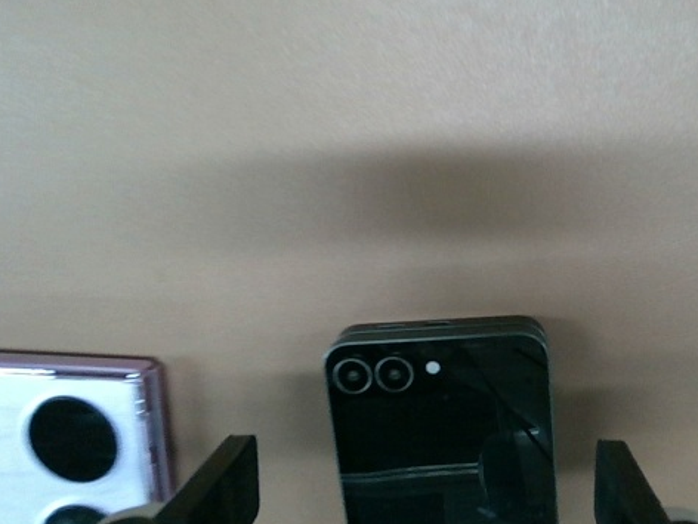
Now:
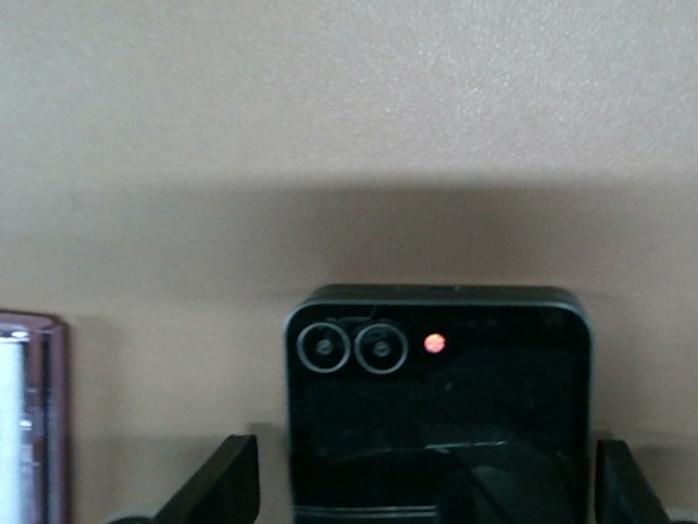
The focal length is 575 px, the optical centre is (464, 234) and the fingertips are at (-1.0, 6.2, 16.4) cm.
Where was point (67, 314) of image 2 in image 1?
[161, 356]
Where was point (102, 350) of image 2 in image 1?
[190, 380]
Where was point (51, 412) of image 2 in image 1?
[157, 426]
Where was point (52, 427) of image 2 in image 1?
[159, 437]
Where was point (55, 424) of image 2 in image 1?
[161, 434]
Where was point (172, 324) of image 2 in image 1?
[238, 359]
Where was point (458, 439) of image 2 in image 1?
[457, 430]
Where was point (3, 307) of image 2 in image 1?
[114, 353]
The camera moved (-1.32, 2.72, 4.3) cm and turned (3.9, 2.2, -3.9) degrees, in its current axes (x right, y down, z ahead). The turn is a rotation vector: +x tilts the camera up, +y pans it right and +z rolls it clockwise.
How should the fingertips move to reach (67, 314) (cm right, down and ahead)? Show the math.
Match in image 1: (161, 356)
Lens distortion: small
Without the rotation = (161, 356) rotated by (-3.9, -2.2, 3.9) degrees = (118, 378)
Disparity in y = 378 - 314 = 64 px
Pixels from centre = 378 - 234 = 144 px
Depth = (focal length * move down - pixels from centre * move ahead) / disparity = (575 * 2.72 - 144 * 4.3) / 64 = (1564 - 619.2) / 64 = 944.8 / 64 = 14.8 cm
Right of the camera ~ -10.4 cm
Down from the camera ~ 2.1 cm
From the fingertips = (right, down, depth) - fingertips = (-10.4, 2.1, 14.8) - (-1.0, 6.2, 16.4) = (-9.4, -4.1, -1.6) cm
Is that point where the fingertips would close? no
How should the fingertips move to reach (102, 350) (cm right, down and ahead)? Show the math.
Match in image 1: (190, 380)
Lens distortion: small
Without the rotation = (190, 380) rotated by (-3.9, -2.2, 3.9) degrees = (146, 405)
Disparity in y = 405 - 350 = 55 px
Pixels from centre = 405 - 234 = 171 px
Depth = (focal length * move down - pixels from centre * move ahead) / disparity = (575 * 2.72 - 171 * 4.3) / 55 = (1564 - 735.3) / 55 = 828.7 / 55 = 15.1 cm
Right of the camera = (x - centre x) * depth / focal length = (102 - 464) * 15.1 / 575 = -9.5 cm
Down from the camera = (y - centre y) * depth / focal length = (350 - 234) * 15.1 / 575 = 3.0 cm
From the fingertips = (right, down, depth) - fingertips = (-9.5, 3.0, 15.1) - (-1.0, 6.2, 16.4) = (-8.5, -3.2, -1.3) cm
Is that point where the fingertips would close? no
